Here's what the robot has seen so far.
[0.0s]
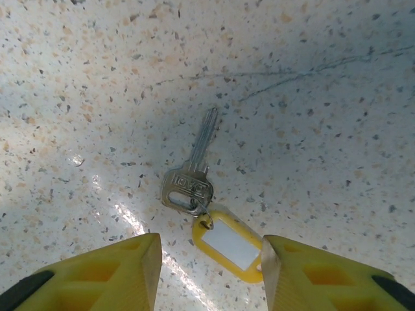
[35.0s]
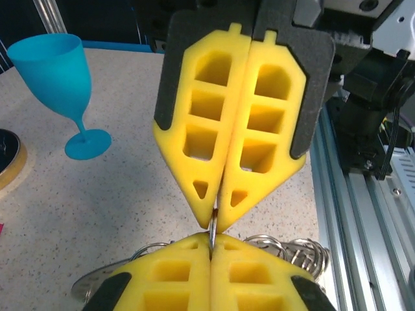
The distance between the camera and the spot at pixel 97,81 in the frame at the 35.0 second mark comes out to fifty-seven centimetres.
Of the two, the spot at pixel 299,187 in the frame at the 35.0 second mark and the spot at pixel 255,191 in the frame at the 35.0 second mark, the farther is the spot at pixel 299,187 in the frame at the 35.0 second mark.
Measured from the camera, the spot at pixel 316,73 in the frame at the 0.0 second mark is twelve centimetres away.
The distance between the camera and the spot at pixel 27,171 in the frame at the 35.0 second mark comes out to thirty-eight centimetres.
